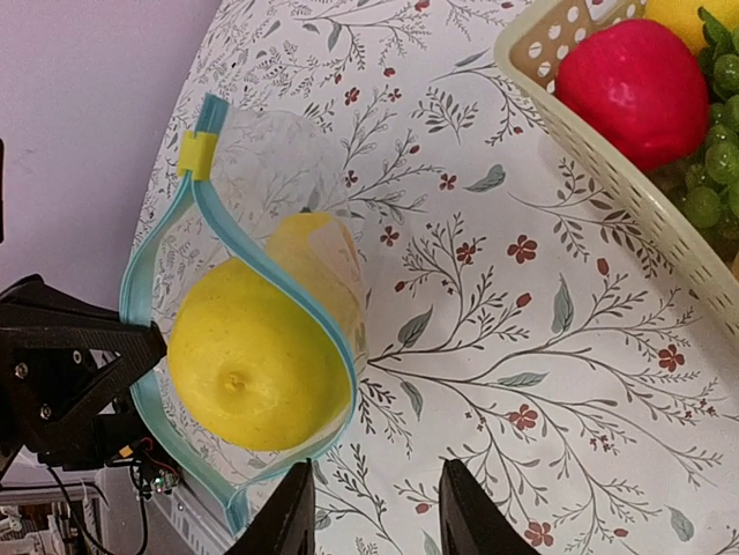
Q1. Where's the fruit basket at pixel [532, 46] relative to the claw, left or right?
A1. Right!

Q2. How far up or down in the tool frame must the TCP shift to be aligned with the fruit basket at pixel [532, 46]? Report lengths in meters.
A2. Shift 0.120 m up.

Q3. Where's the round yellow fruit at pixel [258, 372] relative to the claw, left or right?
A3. Left!

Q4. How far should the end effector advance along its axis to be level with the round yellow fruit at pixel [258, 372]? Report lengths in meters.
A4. It's 0.028 m.

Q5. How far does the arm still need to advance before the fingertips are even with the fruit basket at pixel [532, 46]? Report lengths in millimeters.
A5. Still 126 mm.

